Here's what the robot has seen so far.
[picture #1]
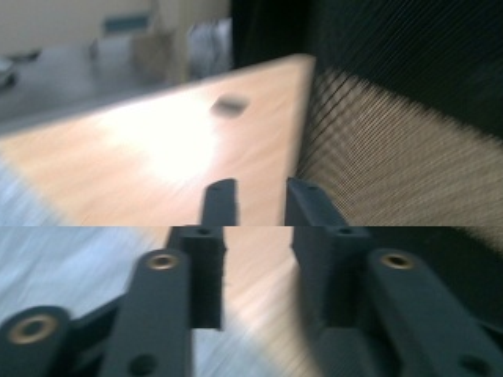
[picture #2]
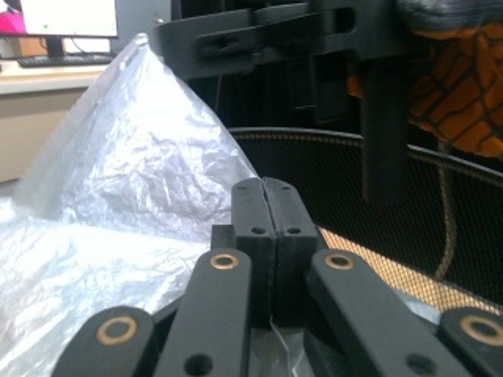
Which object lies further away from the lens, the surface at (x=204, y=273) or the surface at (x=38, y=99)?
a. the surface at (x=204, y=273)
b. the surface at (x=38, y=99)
b
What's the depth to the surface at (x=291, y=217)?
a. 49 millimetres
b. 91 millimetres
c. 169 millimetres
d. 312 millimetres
b
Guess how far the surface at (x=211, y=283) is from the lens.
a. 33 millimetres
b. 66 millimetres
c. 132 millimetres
b
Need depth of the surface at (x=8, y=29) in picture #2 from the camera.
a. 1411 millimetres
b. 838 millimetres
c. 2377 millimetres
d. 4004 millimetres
a
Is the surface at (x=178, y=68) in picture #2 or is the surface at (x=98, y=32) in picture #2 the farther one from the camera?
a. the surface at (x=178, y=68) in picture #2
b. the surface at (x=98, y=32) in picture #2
b
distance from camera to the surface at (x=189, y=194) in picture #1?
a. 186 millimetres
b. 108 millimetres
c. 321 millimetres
c
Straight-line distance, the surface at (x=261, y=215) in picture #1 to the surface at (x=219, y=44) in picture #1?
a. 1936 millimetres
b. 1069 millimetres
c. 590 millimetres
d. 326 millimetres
a
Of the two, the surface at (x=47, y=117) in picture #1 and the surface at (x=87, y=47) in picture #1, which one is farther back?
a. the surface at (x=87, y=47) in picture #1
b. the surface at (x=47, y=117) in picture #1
a
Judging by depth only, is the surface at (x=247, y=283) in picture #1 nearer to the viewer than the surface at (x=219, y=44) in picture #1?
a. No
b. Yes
b
